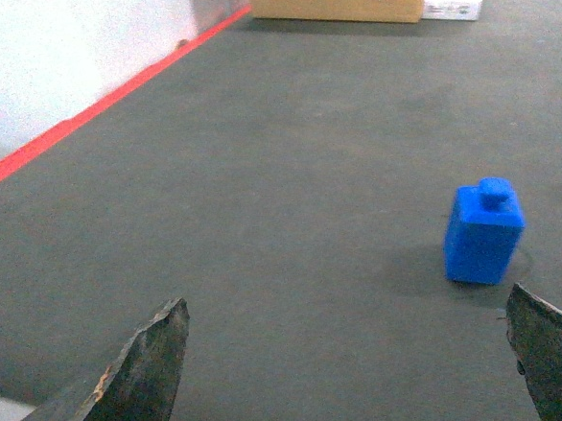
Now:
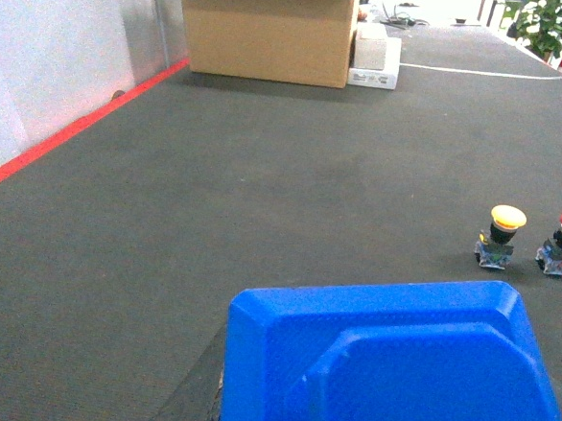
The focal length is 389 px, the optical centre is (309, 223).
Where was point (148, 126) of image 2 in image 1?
[215, 70]
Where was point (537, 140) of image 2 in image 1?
out of view
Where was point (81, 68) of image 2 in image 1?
[148, 14]
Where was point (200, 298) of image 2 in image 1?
[288, 228]
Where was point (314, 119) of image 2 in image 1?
[388, 54]
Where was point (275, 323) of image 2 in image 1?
moved
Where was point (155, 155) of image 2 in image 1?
[226, 96]
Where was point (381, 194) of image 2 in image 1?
[476, 123]
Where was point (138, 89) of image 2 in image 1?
[201, 37]
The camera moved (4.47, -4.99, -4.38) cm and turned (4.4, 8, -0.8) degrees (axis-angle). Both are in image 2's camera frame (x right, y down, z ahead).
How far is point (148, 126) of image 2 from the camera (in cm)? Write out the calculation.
In image 1: (215, 70)
Lens distortion: small
With the camera's turn undone = (215, 70) rotated by (-4.4, -8, 0.8) degrees = (161, 96)
Disparity in y = 96 - 126 = -30 px
Pixels from centre = 96 - 223 = -127 px
Depth = (focal length * move down - pixels from centre * move ahead) / disparity = (389 * (-4.99) - (-127) * (-4.38)) / (-30) = (-1941.11 - 556.26) / (-30) = -2497.37 / (-30) = 83.2 cm
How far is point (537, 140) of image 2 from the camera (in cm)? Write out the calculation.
In image 1: out of view, so can't triangulate
Estimated depth ≈ 88.3 cm
